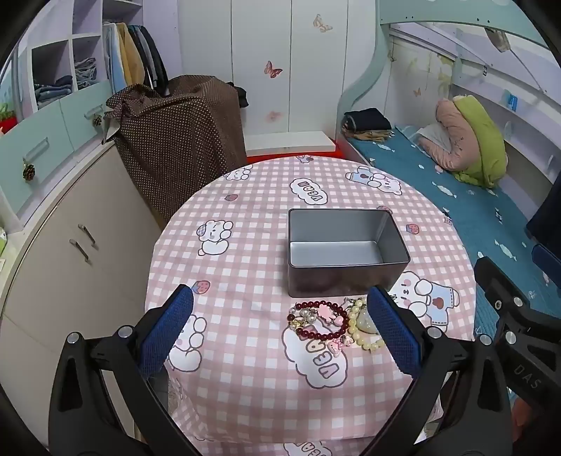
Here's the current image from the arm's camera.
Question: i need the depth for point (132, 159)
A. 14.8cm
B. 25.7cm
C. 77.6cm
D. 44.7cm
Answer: C. 77.6cm

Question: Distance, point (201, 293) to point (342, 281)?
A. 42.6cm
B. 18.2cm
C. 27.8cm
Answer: B. 18.2cm

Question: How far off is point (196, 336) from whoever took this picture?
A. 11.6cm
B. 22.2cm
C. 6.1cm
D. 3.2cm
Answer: B. 22.2cm

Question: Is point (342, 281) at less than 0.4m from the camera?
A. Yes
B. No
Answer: A. Yes

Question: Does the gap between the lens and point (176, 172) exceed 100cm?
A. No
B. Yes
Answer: A. No

